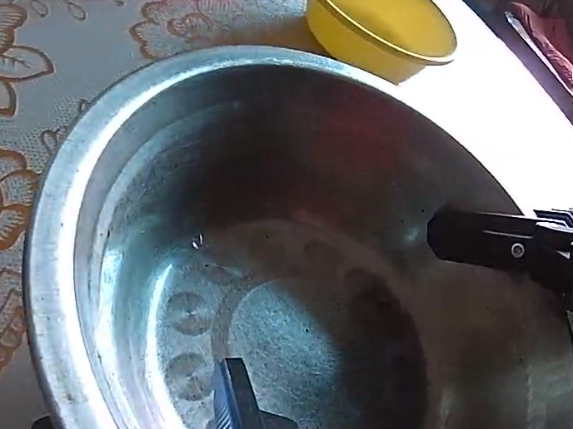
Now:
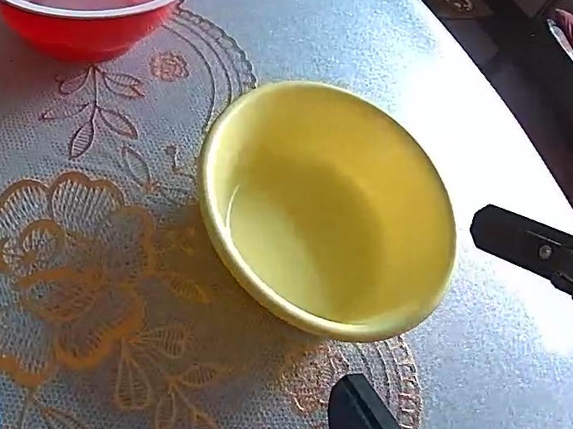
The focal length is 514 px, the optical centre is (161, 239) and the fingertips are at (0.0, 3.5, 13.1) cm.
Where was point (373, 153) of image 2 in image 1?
[400, 4]
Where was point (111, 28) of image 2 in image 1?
out of view
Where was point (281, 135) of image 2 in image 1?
out of view
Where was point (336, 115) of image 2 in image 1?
out of view
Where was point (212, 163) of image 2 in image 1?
out of view
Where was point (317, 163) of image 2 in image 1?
[366, 12]
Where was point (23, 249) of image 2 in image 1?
[186, 24]
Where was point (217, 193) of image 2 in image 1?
out of view
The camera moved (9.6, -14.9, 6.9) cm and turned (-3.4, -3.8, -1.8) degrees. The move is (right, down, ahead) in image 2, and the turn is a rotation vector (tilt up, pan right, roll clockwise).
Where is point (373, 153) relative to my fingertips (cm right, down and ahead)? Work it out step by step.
Same point in image 1: (400, 4)
Lens distortion: too large to triangulate
Depth ~ 22.5 cm
Right of the camera ~ 10.0 cm
Down from the camera ~ -4.1 cm
From the fingertips = (right, down, depth) - fingertips = (10.0, -4.1, 22.5) - (0.0, 3.5, 13.1) = (10.0, -7.6, 9.4) cm
Would the fingertips close on that exact spot? no
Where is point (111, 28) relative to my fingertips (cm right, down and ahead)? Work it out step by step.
Same point in image 1: out of view, so can't triangulate
Depth ~ 21.4 cm
Right of the camera ~ -2.3 cm
Down from the camera ~ -9.4 cm
From the fingertips = (right, down, depth) - fingertips = (-2.3, -9.4, 21.4) - (0.0, 3.5, 13.1) = (-2.3, -12.9, 8.3) cm
Would the fingertips close on that exact spot? no
